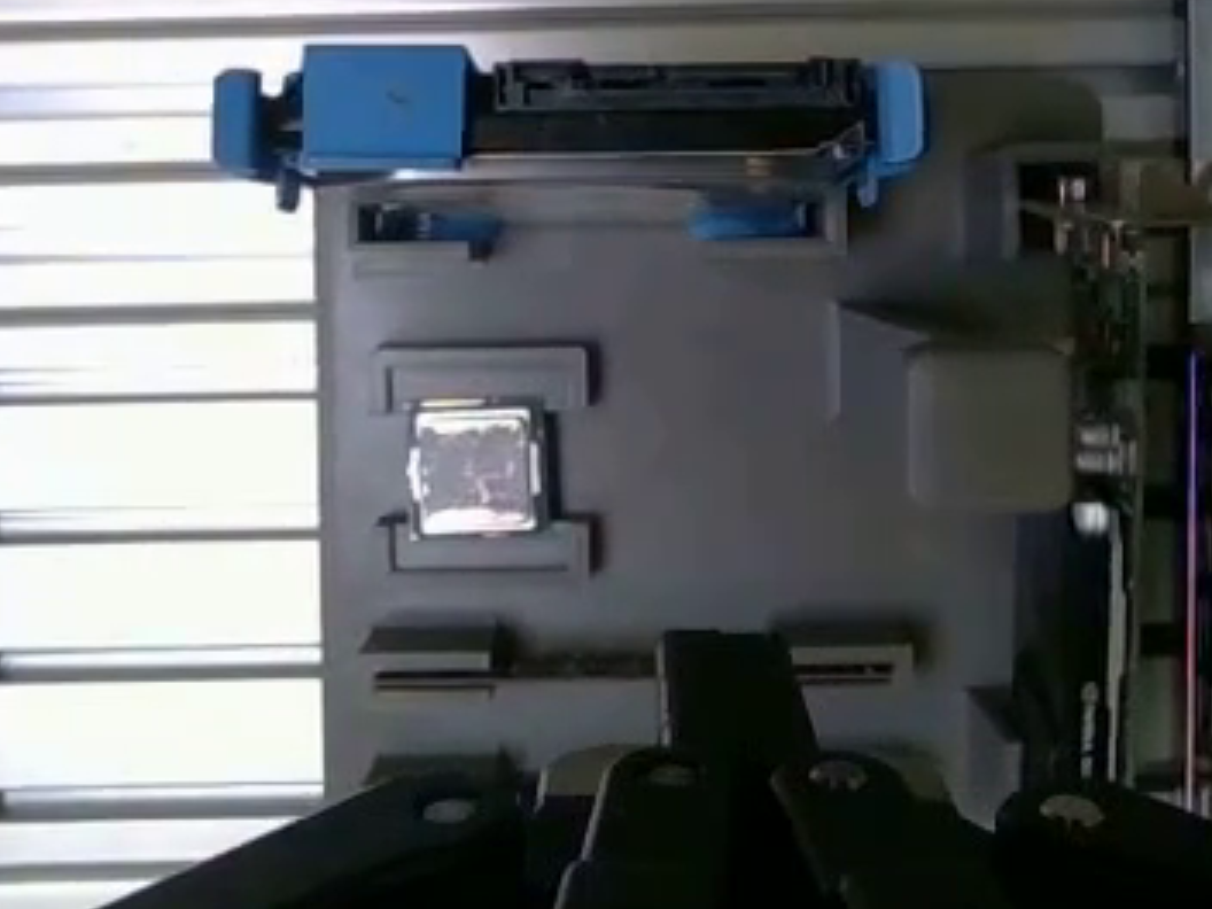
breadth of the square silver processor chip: 0.036 m
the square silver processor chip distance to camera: 0.361 m
